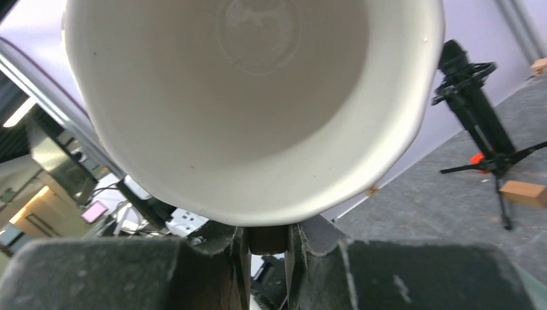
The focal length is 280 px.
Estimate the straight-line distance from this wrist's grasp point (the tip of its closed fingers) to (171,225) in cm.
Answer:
42.1

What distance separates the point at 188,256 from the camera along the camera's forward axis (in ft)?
0.12

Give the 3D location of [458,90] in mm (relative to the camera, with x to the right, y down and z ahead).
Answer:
(320, -111, 473)

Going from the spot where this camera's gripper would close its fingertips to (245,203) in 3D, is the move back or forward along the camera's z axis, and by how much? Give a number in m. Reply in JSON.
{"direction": "back", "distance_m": 0.064}

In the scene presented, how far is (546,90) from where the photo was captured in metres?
0.58

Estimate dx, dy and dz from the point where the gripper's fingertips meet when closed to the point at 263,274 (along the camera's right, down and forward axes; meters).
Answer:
(-0.014, 0.194, 0.344)

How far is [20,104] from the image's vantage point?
2806mm

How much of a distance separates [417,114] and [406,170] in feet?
2.28

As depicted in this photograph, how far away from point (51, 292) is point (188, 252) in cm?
1.5

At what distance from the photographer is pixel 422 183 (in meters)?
0.62

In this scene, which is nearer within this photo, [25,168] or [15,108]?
[15,108]

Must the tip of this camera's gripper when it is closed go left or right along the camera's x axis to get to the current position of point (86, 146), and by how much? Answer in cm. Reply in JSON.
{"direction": "left", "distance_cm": 50.0}

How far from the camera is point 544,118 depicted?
0.53 m

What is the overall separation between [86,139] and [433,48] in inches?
33.93

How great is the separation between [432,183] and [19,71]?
1.02m

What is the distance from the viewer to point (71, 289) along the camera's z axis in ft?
0.10

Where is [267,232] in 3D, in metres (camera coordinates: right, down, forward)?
(-0.002, 0.030, 0.109)

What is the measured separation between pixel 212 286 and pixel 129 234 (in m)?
0.64

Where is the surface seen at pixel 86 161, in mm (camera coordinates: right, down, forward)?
(-501, 14, 747)

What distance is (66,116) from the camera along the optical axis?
725 mm

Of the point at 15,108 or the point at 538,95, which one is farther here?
the point at 15,108

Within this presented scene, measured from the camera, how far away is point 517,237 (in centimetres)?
39.5

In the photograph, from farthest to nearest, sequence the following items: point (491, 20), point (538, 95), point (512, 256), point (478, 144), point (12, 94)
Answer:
point (12, 94), point (491, 20), point (538, 95), point (478, 144), point (512, 256)

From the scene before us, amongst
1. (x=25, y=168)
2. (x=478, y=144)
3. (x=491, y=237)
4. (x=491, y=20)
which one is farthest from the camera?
(x=25, y=168)

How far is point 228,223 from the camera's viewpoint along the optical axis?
0.275ft

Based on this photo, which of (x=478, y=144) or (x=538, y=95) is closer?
(x=478, y=144)

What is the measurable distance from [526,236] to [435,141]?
0.40 m
